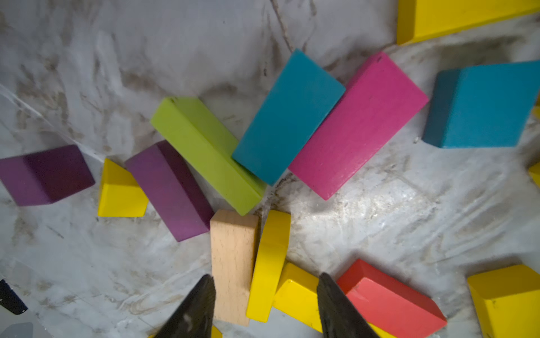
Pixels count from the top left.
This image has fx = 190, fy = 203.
Prompt: Would at least one of these be false in the camera view: 'the red block near (391, 305) is left of the gripper', 'the gripper is right of the red block near (391, 305)'?
Response: yes

Prompt: If this photo were flipped left-to-right, on which side would the red block near (391, 305) appear, left or right?
Response: left

Prompt: Suppose a depth sensor's output is colored so far things are bright and near things are dark. Which of the small yellow block near (428, 19) or the red block near (391, 305) shows up darker?
Response: the small yellow block

Prompt: Would it be a mistake to say the small yellow block near (428, 19) is farther from the camera than the red block near (391, 305)?
Response: yes

Prompt: Treated as a south-up map, would the red block near (391, 305) lie to the south of the small yellow block near (428, 19)?
Response: no

